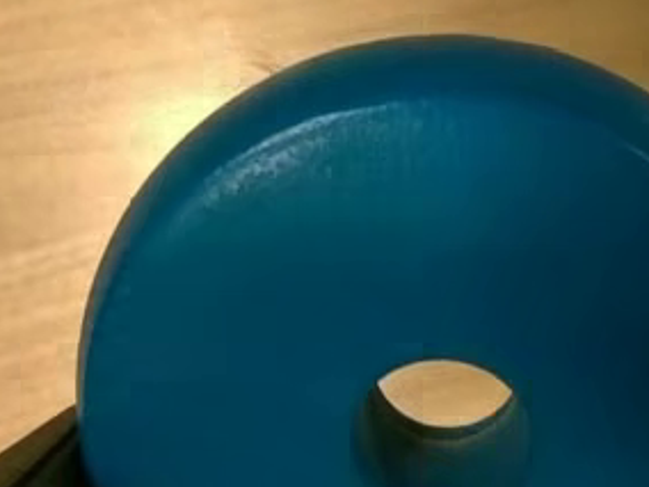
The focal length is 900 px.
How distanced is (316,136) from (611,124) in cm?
2.2

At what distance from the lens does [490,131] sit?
66 millimetres

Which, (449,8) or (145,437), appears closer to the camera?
(145,437)

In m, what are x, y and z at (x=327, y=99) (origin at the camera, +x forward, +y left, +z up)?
(0.069, 0.000, 0.011)

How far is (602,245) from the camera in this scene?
2.64 inches

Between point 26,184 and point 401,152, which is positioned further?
point 26,184

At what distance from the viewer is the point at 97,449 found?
8.2 centimetres

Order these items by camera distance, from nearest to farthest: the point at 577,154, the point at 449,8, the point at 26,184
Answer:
the point at 577,154 → the point at 449,8 → the point at 26,184

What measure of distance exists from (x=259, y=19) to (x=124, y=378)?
0.174 m

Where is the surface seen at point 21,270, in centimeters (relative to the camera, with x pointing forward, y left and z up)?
(27.0, 8.6, -0.7)

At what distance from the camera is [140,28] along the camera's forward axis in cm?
24.2

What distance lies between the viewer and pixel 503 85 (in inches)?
2.59

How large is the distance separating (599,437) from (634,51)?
178 mm

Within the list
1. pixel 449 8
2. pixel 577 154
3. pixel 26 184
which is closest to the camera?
pixel 577 154

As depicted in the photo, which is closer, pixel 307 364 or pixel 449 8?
pixel 307 364

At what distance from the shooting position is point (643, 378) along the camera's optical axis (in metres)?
0.071

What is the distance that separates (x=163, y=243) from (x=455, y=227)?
2.3 cm

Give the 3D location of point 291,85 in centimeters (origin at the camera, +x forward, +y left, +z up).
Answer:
(7.2, 0.3, 1.3)

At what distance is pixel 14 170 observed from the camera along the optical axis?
0.260 metres

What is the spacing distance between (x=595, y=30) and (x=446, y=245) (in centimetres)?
17.8

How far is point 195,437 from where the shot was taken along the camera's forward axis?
0.078 metres

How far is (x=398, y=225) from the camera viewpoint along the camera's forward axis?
0.069 meters

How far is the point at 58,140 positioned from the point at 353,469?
199 mm
